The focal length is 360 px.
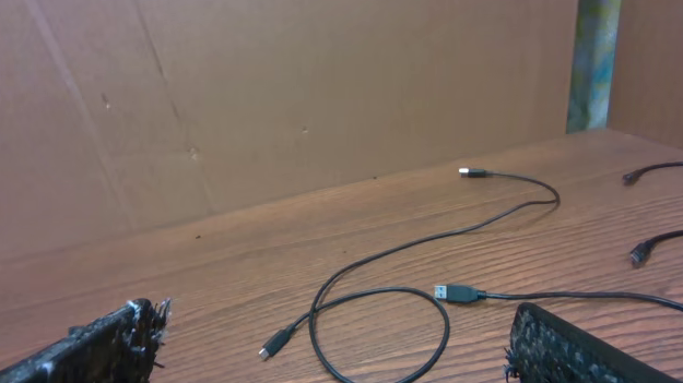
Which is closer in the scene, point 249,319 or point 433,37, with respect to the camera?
point 249,319

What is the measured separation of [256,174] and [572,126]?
1.929 feet

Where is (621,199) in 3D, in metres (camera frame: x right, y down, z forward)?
(0.346, 0.009, 0.435)

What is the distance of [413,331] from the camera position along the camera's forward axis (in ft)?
1.05

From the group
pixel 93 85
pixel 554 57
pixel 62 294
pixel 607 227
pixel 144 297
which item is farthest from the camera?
pixel 554 57

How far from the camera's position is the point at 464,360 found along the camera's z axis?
0.28 metres

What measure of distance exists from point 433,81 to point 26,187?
0.70m

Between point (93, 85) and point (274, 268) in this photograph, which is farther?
point (93, 85)

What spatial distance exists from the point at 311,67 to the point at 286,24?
0.237ft

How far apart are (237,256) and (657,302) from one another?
0.45 meters

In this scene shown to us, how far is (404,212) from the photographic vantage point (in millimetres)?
509

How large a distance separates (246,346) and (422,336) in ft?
0.55

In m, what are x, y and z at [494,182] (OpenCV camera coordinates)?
(0.232, -0.013, 0.537)

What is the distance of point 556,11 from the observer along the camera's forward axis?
0.57 metres

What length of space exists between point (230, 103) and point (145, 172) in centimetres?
19.1

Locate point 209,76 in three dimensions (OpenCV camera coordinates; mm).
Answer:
(-208, -180, 553)

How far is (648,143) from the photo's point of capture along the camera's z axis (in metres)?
0.55

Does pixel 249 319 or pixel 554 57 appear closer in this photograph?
pixel 249 319

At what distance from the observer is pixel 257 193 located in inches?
25.00

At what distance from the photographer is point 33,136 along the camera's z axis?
55.8 cm

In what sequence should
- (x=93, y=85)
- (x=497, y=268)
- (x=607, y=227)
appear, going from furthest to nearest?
(x=93, y=85)
(x=607, y=227)
(x=497, y=268)

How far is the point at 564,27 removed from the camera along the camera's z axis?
581 mm

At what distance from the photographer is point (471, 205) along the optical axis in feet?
1.61
